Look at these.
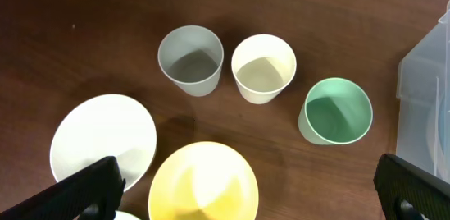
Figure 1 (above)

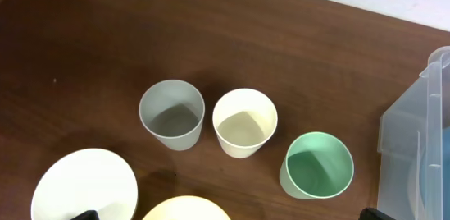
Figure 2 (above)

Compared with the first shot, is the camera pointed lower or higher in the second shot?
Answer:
higher
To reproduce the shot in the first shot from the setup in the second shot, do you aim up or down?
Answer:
down
